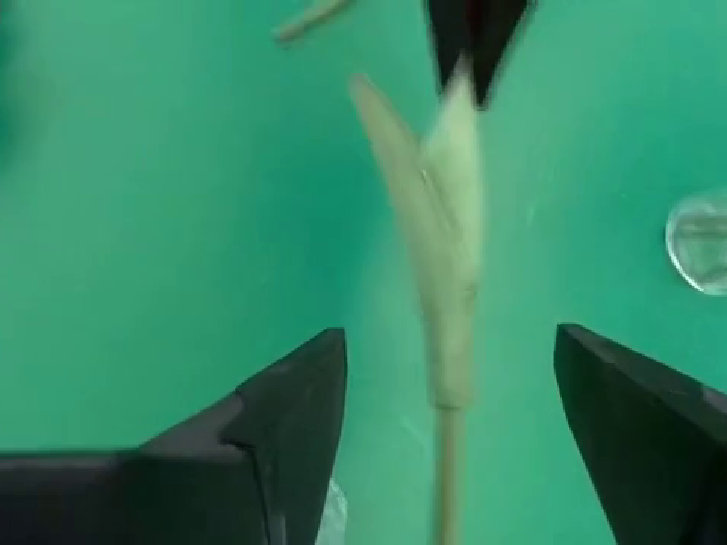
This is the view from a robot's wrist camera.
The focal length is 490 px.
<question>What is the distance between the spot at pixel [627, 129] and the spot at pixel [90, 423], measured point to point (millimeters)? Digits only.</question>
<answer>335</answer>
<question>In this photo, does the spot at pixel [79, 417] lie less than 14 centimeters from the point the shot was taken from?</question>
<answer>No.</answer>
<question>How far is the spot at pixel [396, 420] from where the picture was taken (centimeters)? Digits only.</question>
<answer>25.0</answer>
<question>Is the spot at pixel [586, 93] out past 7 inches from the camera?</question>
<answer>Yes.</answer>
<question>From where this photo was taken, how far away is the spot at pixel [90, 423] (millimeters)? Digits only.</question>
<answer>236</answer>
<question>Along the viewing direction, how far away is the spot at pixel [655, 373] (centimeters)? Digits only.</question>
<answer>7.8</answer>
